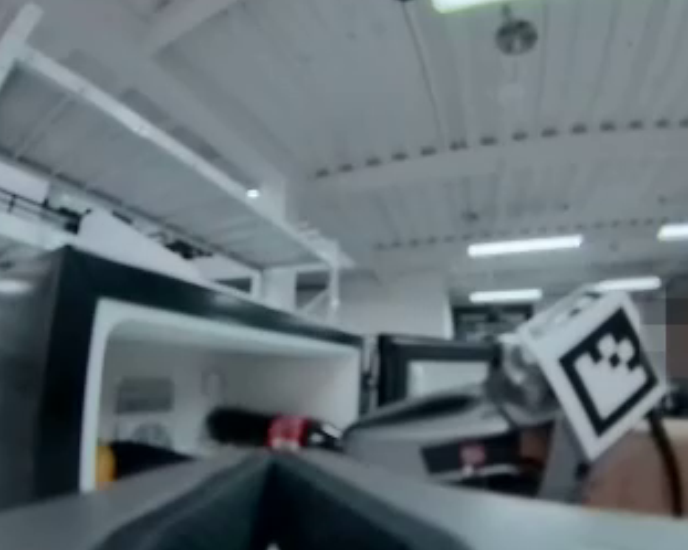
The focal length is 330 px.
Operator: what's the real distance the spot at pixel (326, 76) to the spot at pixel (326, 208)
Answer in cm. A rough figure will do.
Robot: 170 centimetres.
Operator: ok so the spot at pixel (326, 76) and the spot at pixel (29, 140), which one is further away from the camera in this shot
Robot: The spot at pixel (326, 76).
Operator: Could you estimate how far the spot at pixel (326, 208) is from the camera? Answer in cm. A rough figure will do.
Robot: 353 centimetres.
Operator: Which sits closer to the camera, the spot at pixel (335, 208) or the spot at pixel (133, 78), in this frame?
Robot: The spot at pixel (133, 78).
